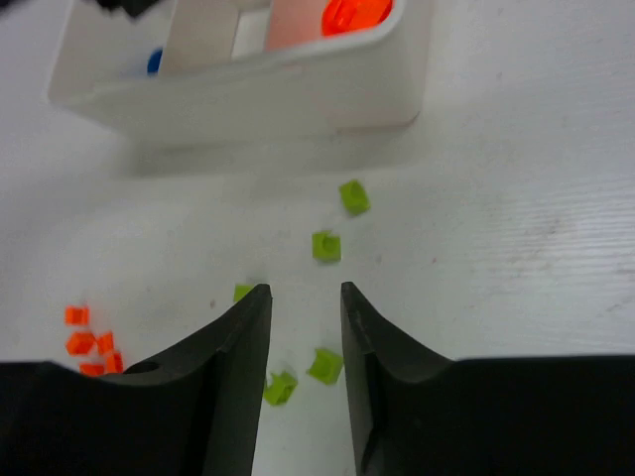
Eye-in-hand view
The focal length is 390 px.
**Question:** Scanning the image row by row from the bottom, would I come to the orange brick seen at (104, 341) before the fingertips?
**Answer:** Yes

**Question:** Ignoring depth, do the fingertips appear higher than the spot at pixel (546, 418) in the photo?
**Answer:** Yes

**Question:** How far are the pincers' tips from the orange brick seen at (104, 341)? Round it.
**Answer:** About 10 in

